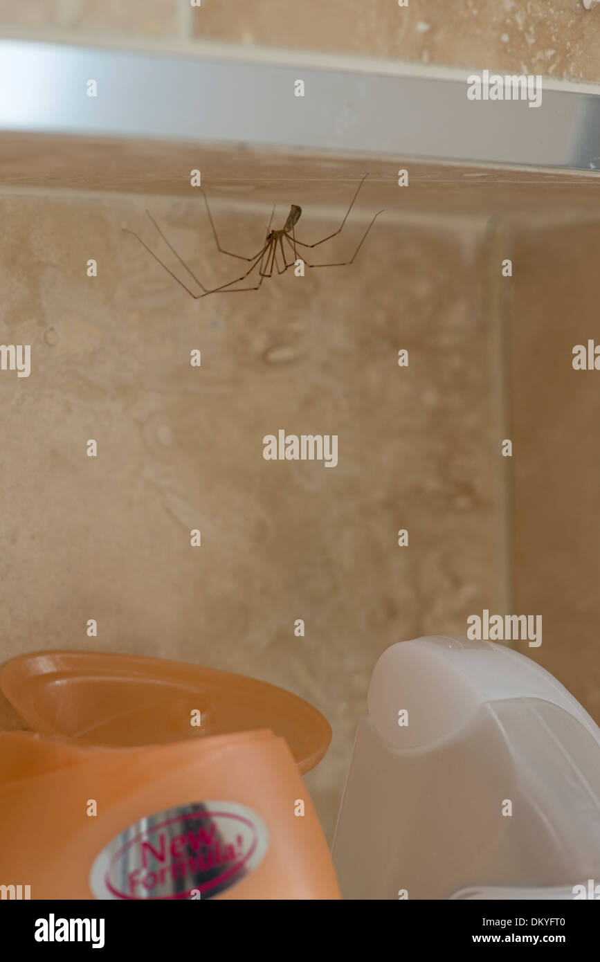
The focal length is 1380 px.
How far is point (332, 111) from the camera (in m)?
0.258
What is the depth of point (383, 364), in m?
0.363
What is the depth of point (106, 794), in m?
0.254
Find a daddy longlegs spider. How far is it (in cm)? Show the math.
Pixel: (261, 255)
Edge pixels: (162, 266), (369, 230)
Span in the image = √((369 − 162)² + (266 − 230)²) = 210 px
Actual span ≈ 5.3 cm
Distance from the camera = focal length × actual span ÷ span in the image = 1380 × 5.3 ÷ 210 = 34.8 cm
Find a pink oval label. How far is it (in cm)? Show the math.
Pixel: (182, 853)
Edge pixels: (89, 878), (266, 830)
Span in the image = √((266 − 89)² + (878 − 830)²) = 183 px
Actual span ≈ 3.3 cm
Distance from the camera = focal length × actual span ÷ span in the image = 1380 × 3.3 ÷ 183 = 24.9 cm
